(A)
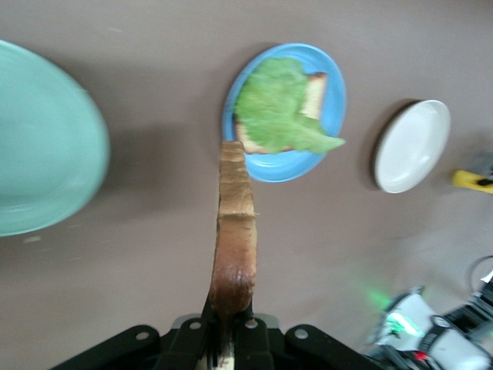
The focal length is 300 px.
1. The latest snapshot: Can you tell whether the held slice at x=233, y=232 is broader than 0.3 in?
Yes.
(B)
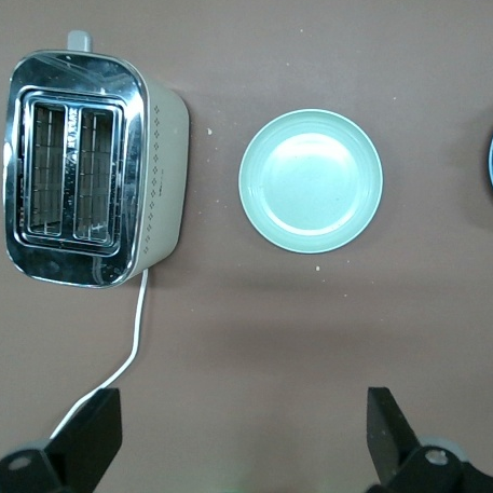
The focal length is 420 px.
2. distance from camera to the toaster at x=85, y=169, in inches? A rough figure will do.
18 in.
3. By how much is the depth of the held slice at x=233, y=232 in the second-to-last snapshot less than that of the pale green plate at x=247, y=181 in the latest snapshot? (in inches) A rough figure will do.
18 in.
